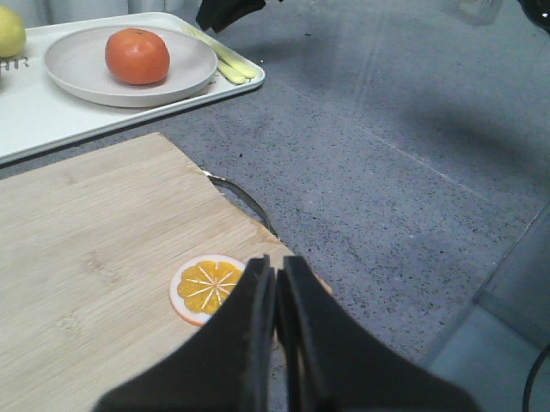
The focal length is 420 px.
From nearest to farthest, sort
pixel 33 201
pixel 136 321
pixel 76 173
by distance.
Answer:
pixel 136 321 → pixel 33 201 → pixel 76 173

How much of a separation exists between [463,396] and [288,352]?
4.6cm

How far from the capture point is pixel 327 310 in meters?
0.09

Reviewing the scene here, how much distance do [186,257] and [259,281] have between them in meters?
0.21

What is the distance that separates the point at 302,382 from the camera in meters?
0.07

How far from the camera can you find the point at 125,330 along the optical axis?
0.26m

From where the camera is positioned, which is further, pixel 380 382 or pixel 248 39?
pixel 248 39

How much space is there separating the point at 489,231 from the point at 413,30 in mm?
538

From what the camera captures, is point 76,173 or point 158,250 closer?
point 158,250

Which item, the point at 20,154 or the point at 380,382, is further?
the point at 20,154

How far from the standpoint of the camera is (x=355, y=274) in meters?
0.33

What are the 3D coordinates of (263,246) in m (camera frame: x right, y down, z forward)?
(-0.009, 0.046, 0.320)

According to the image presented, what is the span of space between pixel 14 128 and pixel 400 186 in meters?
0.39

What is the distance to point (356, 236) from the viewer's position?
1.195 feet

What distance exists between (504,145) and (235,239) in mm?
372

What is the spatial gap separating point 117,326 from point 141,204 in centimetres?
10.9

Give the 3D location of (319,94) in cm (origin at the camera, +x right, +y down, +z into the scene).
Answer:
(5.8, -12.2, 56.0)

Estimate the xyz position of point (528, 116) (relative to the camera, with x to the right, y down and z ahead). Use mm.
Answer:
(343, -96, 578)

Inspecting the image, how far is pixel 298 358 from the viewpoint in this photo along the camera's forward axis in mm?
81

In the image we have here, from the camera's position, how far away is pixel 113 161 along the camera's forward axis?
379 millimetres

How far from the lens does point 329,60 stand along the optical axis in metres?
0.65

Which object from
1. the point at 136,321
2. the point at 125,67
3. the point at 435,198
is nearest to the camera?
the point at 136,321

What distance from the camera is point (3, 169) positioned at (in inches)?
14.86
